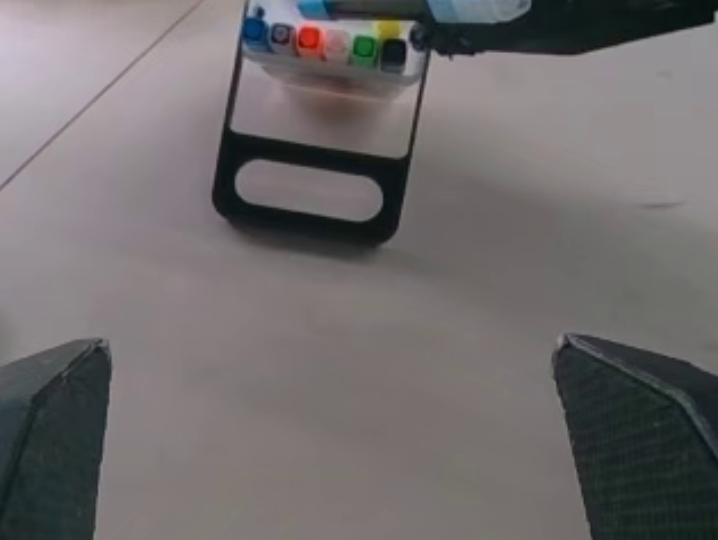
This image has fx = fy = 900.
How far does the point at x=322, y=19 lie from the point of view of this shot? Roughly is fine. 34 cm
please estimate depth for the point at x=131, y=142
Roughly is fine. 41 cm
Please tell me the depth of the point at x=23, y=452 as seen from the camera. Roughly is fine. 7 cm
